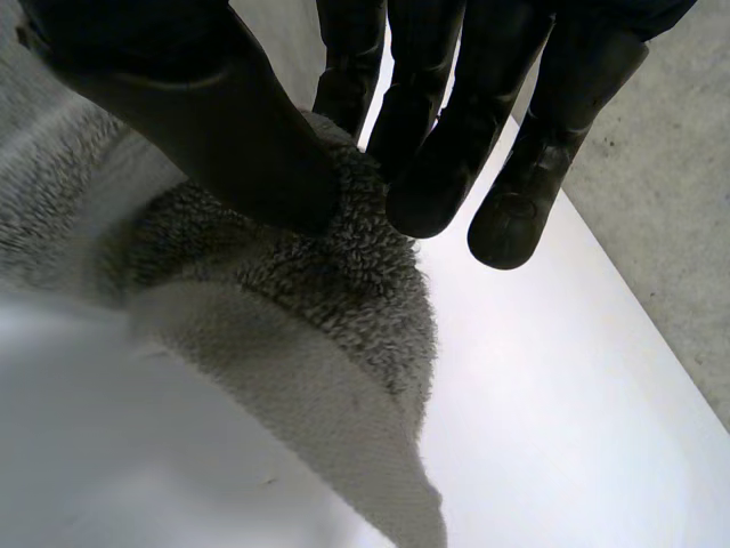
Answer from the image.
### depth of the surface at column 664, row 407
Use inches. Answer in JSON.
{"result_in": 17.8}

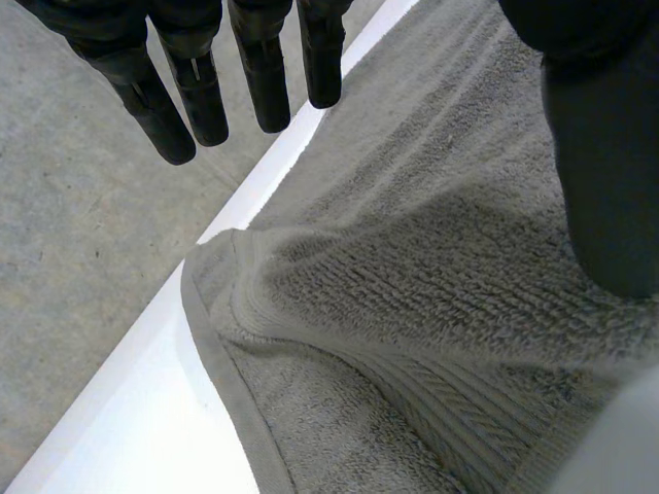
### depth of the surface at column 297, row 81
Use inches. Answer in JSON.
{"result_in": 28.1}

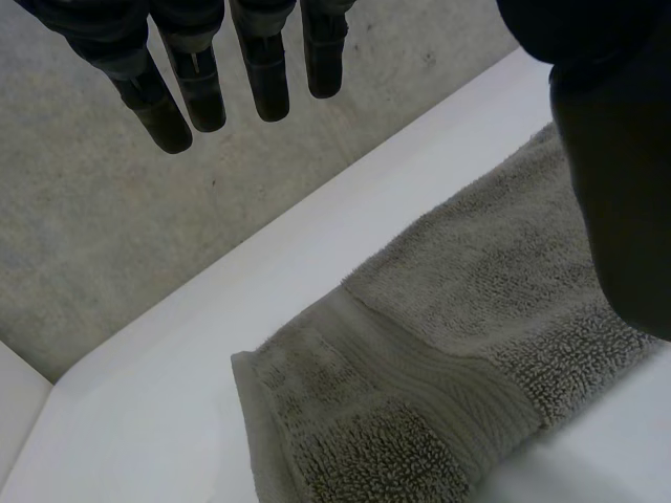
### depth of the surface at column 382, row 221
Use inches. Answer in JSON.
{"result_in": 16.6}

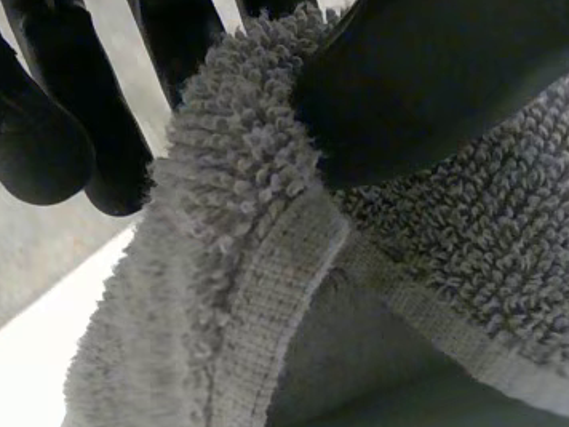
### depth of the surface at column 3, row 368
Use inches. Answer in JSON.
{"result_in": 19.2}

